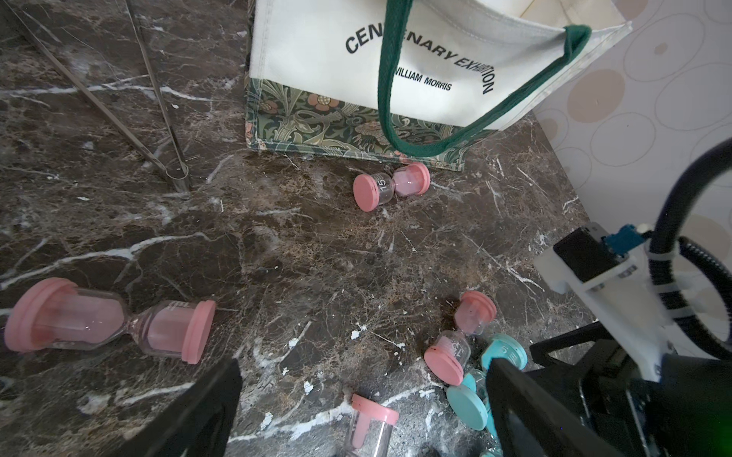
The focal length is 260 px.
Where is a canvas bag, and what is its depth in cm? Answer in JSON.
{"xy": [469, 58], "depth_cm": 23.2}
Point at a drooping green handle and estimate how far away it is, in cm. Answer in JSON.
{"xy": [573, 39], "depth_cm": 21.2}
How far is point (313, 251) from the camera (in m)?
0.28
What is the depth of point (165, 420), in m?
0.07
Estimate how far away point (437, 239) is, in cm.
36.5
